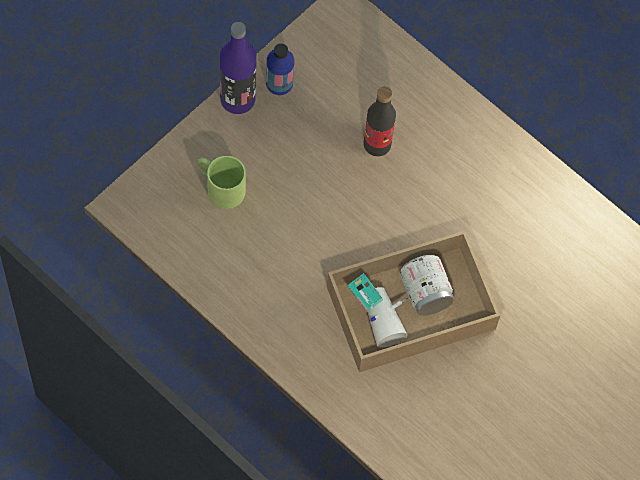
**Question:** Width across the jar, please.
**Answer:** 0.09 metres.

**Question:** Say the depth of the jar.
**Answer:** 4.19 metres.

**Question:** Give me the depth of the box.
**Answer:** 4.18 metres.

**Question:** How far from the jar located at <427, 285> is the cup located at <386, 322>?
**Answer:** 0.11 metres.

